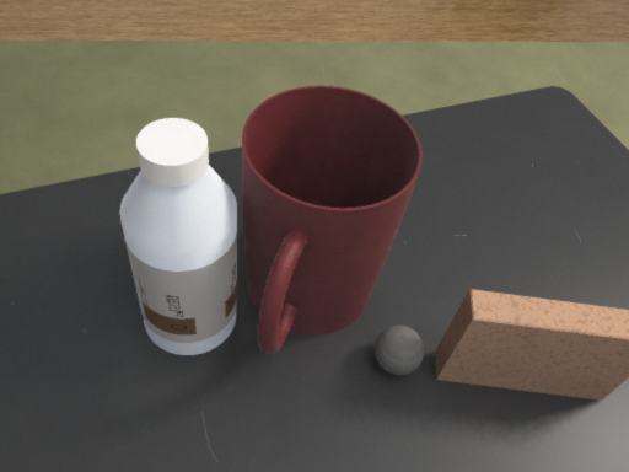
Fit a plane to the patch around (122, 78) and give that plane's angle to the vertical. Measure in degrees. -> 90
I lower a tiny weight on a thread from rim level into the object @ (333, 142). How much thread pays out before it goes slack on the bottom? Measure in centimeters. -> 11.5
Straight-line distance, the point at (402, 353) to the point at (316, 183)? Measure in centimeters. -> 12.0
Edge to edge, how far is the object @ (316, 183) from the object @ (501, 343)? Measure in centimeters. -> 4.8
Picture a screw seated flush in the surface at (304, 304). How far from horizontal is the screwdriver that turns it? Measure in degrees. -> 2
